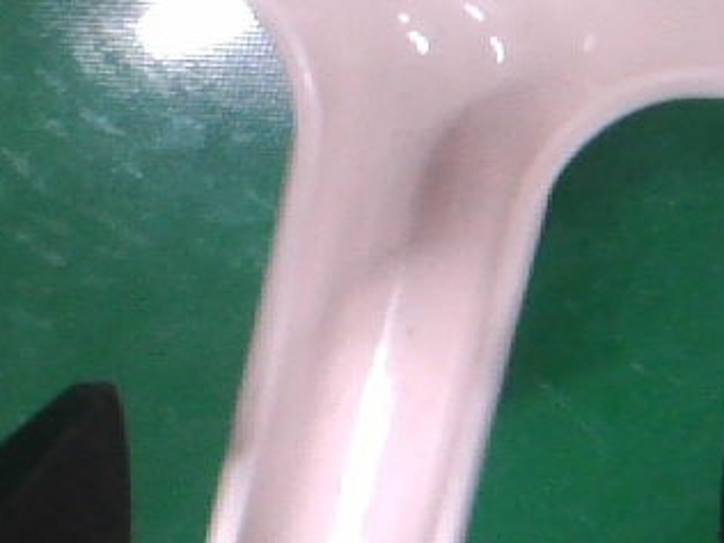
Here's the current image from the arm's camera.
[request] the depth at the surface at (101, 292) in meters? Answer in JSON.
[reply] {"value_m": 0.230}
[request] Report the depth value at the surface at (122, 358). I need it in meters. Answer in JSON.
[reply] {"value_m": 0.238}
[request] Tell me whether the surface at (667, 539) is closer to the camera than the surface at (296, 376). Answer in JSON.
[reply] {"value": false}
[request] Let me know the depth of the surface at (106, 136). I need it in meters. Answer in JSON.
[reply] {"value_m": 0.211}
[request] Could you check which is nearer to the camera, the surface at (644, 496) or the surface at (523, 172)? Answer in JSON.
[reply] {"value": "surface at (523, 172)"}
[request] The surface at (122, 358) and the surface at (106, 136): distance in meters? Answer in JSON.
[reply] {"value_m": 0.050}
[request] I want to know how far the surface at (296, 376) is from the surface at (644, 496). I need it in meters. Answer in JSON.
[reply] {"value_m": 0.120}
